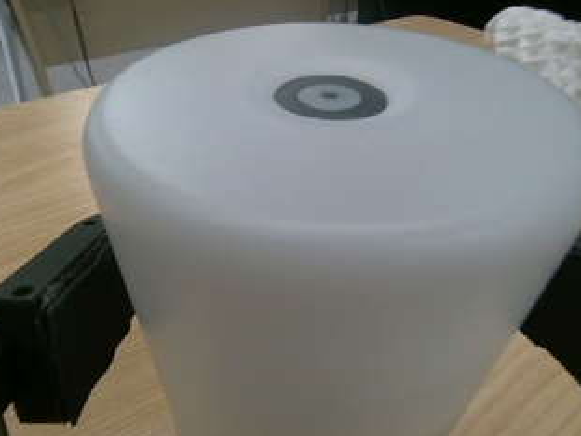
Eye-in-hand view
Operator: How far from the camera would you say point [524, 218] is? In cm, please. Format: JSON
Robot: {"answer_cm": 4.6}
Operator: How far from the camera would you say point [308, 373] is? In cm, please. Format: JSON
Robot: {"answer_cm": 5.5}
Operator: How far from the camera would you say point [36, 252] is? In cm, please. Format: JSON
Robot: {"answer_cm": 20.4}
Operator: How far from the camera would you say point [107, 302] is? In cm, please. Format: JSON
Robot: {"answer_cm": 7.7}
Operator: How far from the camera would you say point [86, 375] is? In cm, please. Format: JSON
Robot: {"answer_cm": 7.3}
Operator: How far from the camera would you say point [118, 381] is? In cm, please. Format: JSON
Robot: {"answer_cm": 15.3}
